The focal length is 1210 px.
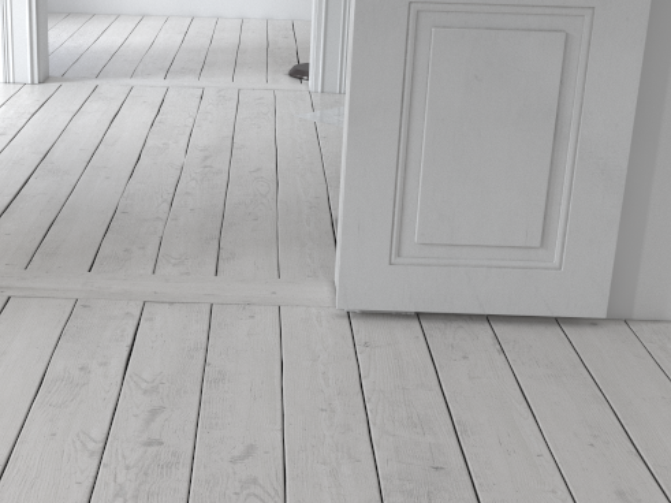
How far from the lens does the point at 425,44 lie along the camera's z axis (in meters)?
2.83

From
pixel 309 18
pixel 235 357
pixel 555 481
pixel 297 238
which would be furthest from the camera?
pixel 309 18

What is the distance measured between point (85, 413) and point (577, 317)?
1327 mm

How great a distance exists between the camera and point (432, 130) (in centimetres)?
289

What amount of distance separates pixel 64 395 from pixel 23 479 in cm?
36

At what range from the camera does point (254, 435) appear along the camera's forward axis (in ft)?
7.79

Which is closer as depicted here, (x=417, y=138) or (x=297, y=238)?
(x=417, y=138)

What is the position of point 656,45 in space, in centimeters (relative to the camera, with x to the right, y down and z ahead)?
(74, -48, 292)

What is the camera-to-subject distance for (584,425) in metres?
2.51

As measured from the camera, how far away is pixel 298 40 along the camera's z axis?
7.65 meters

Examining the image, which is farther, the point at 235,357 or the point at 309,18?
the point at 309,18

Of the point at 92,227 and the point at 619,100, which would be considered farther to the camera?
the point at 92,227

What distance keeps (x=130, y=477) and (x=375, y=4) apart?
1.24 meters

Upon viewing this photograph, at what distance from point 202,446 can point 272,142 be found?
2.67 meters

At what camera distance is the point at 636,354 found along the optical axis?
9.53 ft

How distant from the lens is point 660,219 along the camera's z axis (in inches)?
120

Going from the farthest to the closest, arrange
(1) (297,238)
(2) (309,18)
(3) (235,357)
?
(2) (309,18) > (1) (297,238) > (3) (235,357)

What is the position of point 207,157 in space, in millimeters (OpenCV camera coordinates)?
(-486, -353, 4570)

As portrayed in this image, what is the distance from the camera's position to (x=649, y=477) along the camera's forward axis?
7.59 ft

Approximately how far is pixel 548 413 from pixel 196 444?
0.75 meters

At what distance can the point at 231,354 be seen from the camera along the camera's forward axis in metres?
2.76

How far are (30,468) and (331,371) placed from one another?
77 centimetres

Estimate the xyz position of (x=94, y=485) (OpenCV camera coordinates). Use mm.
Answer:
(-433, 422, 2141)
